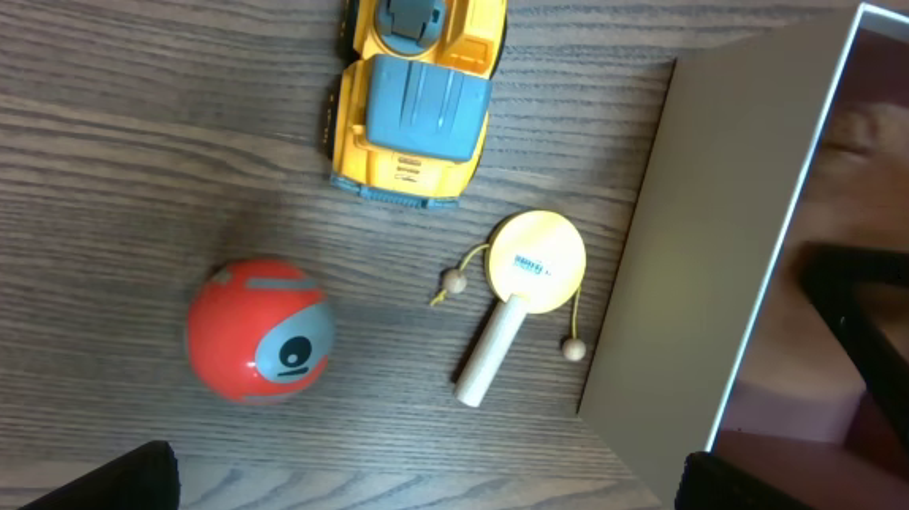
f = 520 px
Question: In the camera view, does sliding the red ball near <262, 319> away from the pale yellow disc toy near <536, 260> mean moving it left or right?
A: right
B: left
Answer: B

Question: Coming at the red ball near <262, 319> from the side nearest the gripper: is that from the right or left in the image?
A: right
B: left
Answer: A

